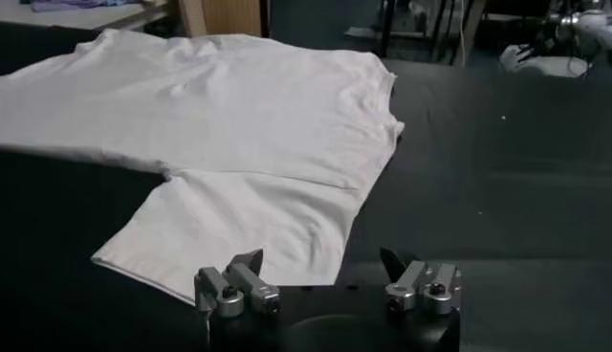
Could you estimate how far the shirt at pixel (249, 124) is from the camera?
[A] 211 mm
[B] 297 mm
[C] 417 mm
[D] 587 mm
C
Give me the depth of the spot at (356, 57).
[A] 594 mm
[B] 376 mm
A
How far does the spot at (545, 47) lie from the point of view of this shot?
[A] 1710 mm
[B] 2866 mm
A
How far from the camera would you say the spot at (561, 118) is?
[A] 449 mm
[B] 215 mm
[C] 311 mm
A
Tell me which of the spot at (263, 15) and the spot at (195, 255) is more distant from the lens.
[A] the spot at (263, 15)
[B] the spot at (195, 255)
A
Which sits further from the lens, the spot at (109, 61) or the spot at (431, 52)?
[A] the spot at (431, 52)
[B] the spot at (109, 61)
A
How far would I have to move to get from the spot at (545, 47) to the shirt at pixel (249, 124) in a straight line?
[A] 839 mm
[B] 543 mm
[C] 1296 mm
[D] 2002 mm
D
